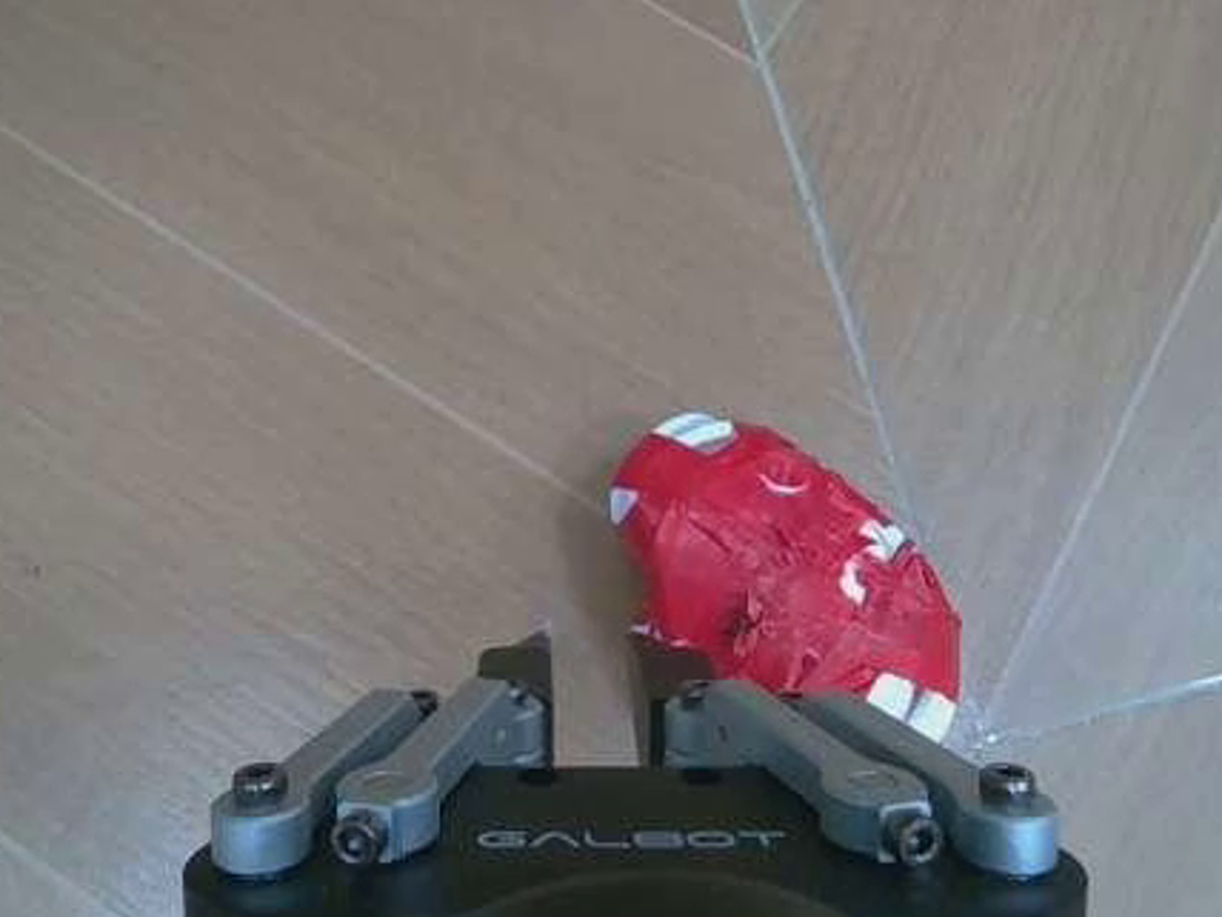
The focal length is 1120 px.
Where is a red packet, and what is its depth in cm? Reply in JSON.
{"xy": [786, 569], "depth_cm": 25.3}
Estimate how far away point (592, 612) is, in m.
0.282
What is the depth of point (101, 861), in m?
0.256
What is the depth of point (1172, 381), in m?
0.317
